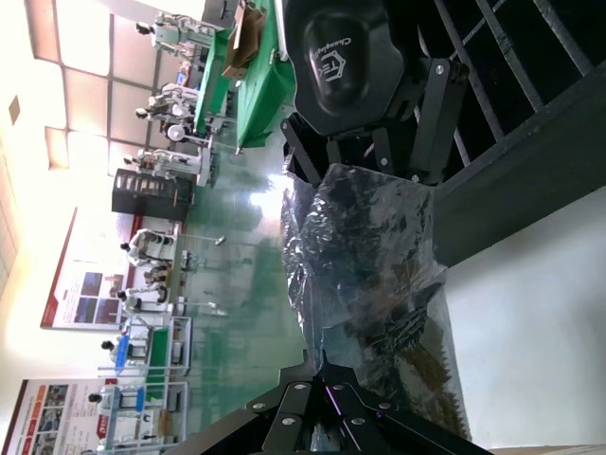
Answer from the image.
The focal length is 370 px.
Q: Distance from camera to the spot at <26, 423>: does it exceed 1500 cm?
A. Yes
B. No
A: B.
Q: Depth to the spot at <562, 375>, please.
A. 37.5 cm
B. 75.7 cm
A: A.
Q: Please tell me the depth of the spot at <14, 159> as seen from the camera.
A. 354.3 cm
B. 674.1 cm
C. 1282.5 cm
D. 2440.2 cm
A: B.
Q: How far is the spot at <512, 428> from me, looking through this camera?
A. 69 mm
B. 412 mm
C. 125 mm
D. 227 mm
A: B.
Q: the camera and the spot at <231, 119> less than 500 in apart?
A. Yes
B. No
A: A.
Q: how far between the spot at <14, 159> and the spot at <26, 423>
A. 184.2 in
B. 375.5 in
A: A.
